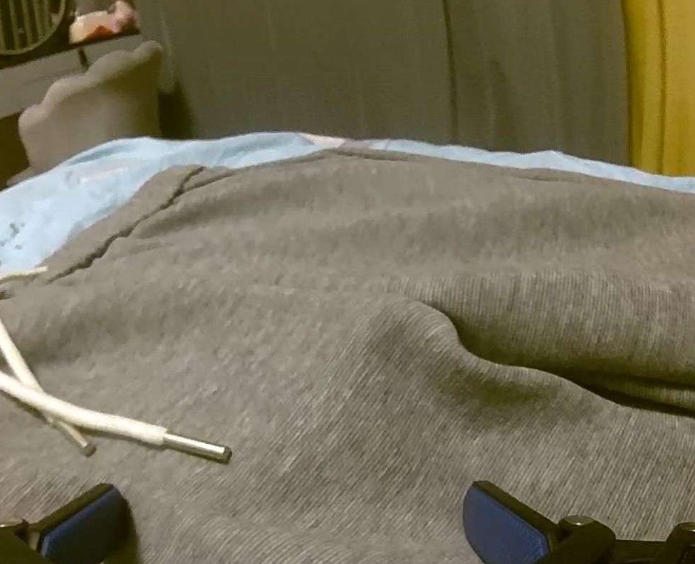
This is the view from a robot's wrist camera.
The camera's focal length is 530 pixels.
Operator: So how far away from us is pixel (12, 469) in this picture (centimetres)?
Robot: That's 13.1 centimetres.
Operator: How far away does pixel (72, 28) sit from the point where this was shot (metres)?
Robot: That's 1.510 metres.
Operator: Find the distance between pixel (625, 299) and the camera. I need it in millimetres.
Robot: 139 millimetres from the camera.
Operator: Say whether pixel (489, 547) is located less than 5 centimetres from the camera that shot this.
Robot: no
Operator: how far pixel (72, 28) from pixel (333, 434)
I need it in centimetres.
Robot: 191.9 centimetres or so.
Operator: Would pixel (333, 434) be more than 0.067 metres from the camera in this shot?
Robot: yes
